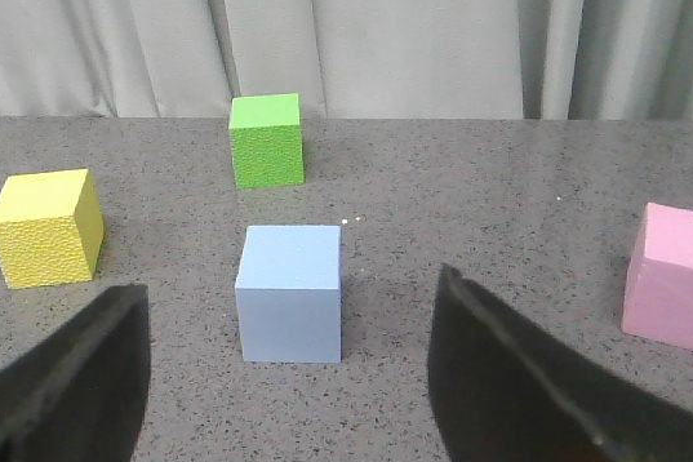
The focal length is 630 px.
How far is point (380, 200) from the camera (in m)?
0.53
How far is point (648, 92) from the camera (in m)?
0.64
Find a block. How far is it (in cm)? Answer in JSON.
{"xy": [289, 267], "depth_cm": 37.1}
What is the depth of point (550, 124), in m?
0.62
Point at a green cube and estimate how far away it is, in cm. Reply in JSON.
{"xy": [266, 133], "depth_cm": 53.0}
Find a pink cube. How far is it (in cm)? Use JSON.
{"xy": [662, 275], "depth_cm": 36.0}
